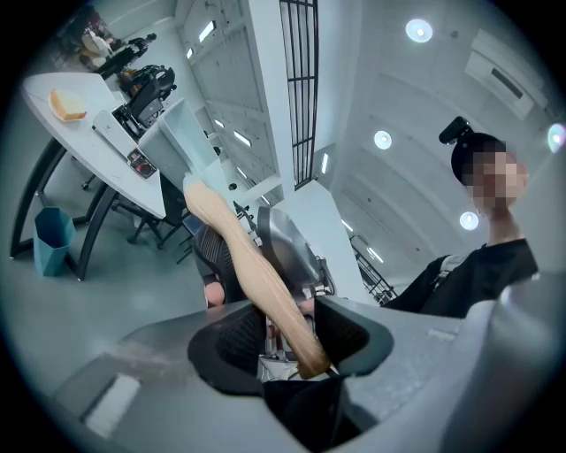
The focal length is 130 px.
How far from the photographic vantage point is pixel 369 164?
12.462ft

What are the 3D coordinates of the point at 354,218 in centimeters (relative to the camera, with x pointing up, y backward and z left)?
(53.2, -623.6, -342.2)

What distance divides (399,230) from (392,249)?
1316mm

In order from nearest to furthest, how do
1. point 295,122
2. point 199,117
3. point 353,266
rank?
point 295,122
point 353,266
point 199,117

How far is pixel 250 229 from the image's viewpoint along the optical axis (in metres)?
2.742

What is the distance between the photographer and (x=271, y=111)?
1.834 metres

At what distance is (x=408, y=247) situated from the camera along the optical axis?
4272mm

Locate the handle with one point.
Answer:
(257,274)

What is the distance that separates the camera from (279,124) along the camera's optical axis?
211.1 centimetres

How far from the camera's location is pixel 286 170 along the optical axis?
10.522 ft

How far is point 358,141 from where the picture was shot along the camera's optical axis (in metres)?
3.497

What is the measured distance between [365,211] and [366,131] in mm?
3344

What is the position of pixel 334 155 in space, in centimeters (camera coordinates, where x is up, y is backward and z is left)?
(264.5, -428.6, -175.9)

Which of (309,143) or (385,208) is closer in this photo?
(309,143)

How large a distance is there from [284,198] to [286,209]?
41.2cm

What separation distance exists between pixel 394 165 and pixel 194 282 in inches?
207.80

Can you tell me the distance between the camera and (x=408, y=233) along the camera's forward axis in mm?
3976

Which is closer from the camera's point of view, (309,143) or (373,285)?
(309,143)
